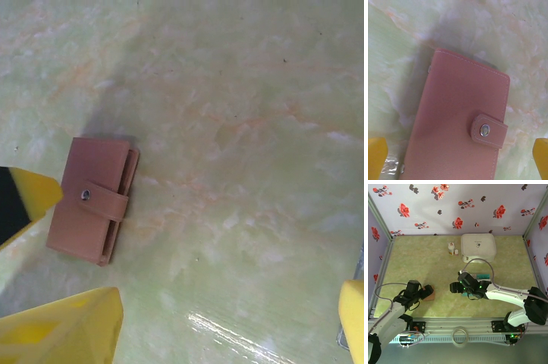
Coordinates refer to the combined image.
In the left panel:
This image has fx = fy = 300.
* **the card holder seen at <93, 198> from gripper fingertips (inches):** 7.6
